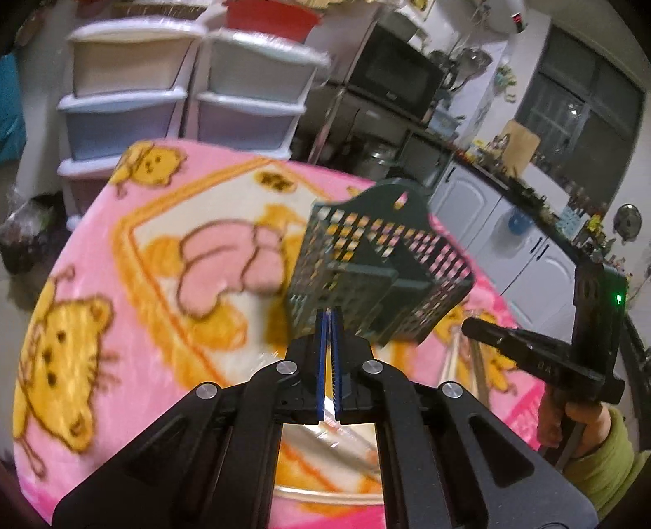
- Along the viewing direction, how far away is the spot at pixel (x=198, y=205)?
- Somewhere near 349 mm.
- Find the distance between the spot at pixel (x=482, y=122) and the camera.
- The depth is 1637 mm.
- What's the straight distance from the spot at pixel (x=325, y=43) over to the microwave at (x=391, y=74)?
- It's about 268 mm.
